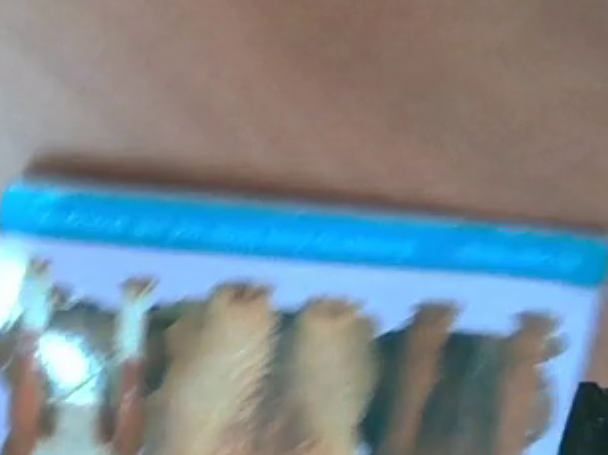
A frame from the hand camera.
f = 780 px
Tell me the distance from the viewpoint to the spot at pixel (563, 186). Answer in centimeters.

20.2

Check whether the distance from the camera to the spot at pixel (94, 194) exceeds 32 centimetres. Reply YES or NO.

NO.

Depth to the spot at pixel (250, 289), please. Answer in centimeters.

19.6

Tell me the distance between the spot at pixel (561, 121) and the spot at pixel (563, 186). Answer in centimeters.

1.7

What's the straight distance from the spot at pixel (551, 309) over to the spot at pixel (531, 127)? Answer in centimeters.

4.6

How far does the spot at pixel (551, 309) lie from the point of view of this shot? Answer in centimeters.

20.6

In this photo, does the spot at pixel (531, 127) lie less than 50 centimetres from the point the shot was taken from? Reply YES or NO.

YES.

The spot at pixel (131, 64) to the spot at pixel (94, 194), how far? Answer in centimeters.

3.4

